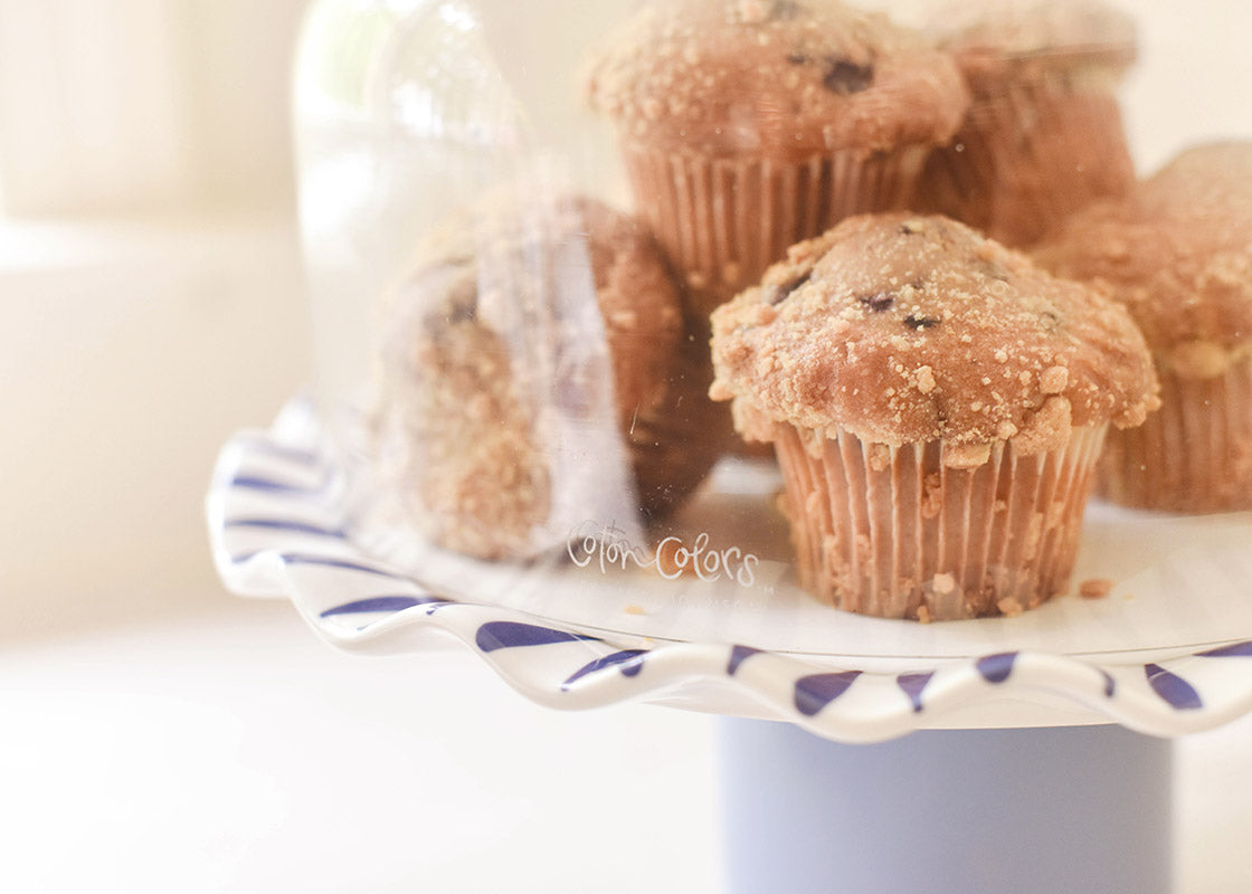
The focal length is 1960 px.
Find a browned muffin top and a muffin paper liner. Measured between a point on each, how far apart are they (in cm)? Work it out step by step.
Browned muffin top: pixel (926, 344), depth ≈ 36.7 cm
Muffin paper liner: pixel (932, 522), depth ≈ 38.5 cm
Difference in the image plane ≈ 3.4 cm
Depth difference = 38.5 - 36.7 = 1.8 cm
Straight-line distance = sqrt(difference in the image plane^2 + depth difference^2) = sqrt(3.4^2 + 1.8^2) = 3.8 cm
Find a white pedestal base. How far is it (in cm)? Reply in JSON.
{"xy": [948, 810], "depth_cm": 40.3}
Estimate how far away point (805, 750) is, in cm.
41.2
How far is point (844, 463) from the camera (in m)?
0.38
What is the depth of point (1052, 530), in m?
0.39
